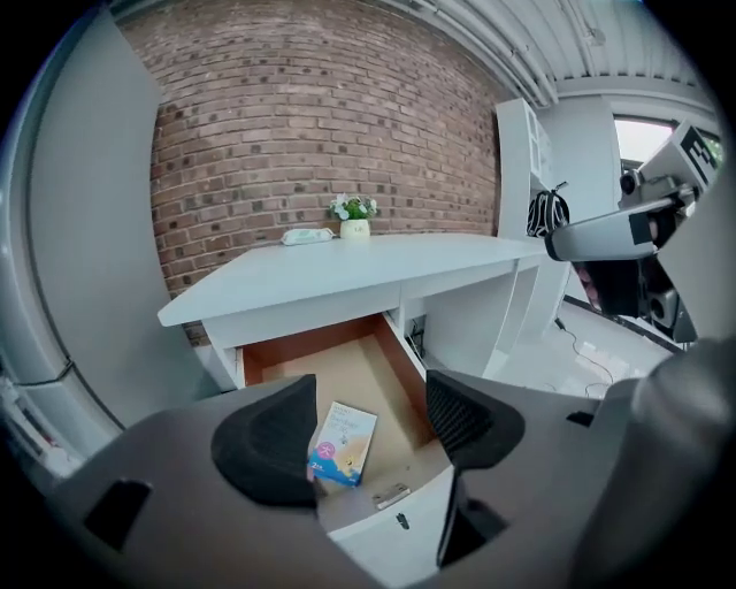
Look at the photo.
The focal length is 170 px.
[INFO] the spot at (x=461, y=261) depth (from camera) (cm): 29.0
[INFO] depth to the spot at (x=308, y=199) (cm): 65.1
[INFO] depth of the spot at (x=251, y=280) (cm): 22.3
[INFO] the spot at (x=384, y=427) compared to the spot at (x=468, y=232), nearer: spot at (x=384, y=427)
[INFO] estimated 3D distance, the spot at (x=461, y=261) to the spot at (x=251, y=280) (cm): 34.7
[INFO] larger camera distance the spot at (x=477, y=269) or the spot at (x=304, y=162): spot at (x=304, y=162)
